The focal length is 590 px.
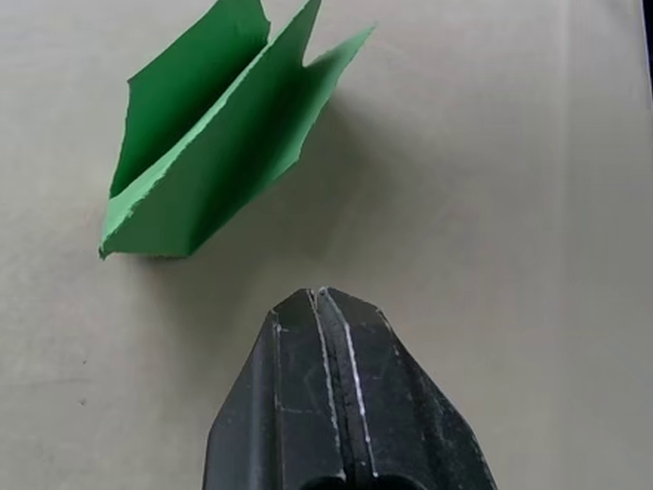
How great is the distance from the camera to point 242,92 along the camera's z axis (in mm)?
143

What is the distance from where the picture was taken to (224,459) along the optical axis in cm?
6.4

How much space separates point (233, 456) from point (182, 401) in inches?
3.02

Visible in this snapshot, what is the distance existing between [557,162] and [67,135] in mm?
180

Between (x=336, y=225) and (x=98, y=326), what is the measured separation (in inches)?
2.92

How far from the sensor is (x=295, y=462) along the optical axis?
59mm

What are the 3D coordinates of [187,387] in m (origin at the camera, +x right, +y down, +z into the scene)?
(-0.033, 0.034, 0.137)

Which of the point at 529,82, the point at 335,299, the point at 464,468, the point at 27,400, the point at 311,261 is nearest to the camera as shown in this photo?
the point at 464,468

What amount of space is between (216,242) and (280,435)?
105mm

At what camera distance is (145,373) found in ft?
0.447

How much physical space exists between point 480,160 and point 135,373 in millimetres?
144

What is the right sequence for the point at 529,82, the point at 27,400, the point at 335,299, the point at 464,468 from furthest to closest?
the point at 529,82 → the point at 27,400 → the point at 335,299 → the point at 464,468

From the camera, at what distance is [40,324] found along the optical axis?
0.449 feet

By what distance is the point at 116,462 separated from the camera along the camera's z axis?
0.124 meters

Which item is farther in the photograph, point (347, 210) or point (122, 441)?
point (347, 210)

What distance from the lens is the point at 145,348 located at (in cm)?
14.0

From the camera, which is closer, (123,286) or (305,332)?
(305,332)

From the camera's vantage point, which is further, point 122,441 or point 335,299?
point 122,441

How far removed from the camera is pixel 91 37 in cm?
19.7

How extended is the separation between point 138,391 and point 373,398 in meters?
0.086

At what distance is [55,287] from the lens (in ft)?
0.470

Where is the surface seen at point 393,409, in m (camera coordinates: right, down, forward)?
(0.007, 0.018, 0.066)

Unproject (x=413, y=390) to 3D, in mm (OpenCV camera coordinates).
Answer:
(10, 17, 70)
